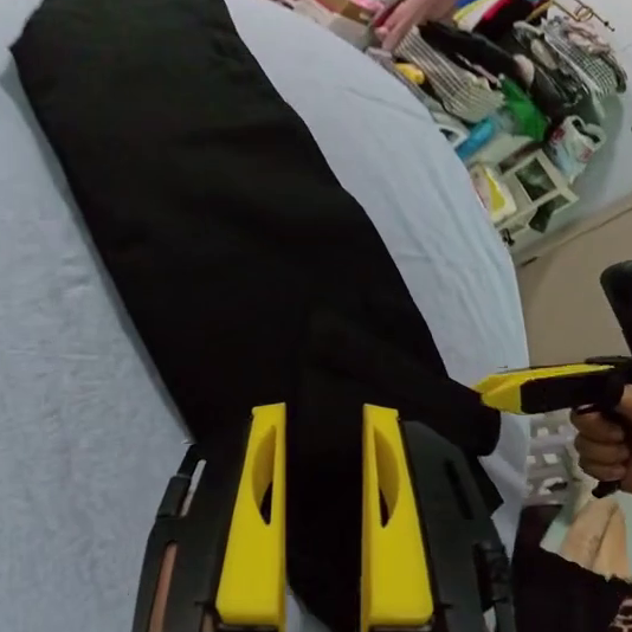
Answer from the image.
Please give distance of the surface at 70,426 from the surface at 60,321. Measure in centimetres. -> 6.6
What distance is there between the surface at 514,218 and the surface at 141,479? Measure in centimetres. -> 235.3
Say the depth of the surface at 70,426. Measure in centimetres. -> 14.8
